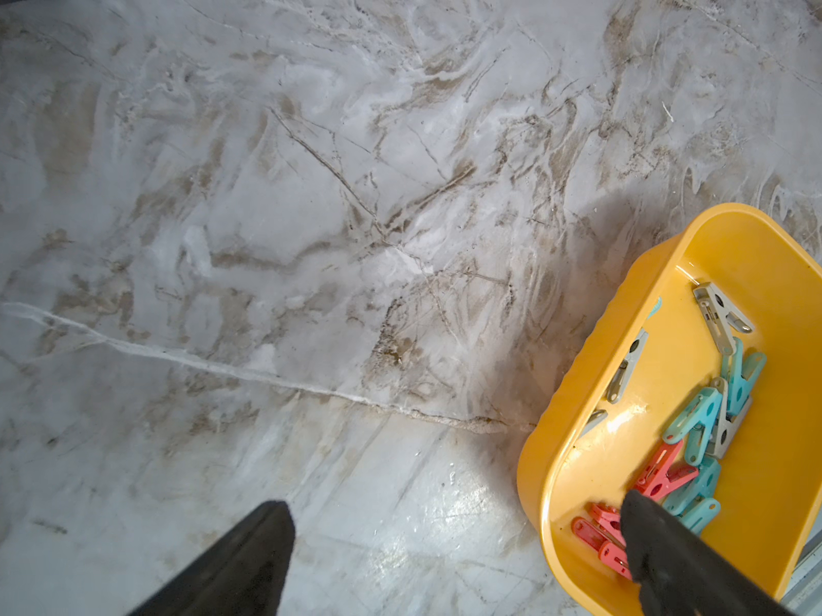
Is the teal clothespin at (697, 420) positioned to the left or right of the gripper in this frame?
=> right
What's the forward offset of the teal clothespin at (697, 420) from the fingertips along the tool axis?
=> ~5.3 in
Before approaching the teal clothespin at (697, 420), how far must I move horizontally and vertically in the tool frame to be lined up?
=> 7.0 in right and 3.6 in down
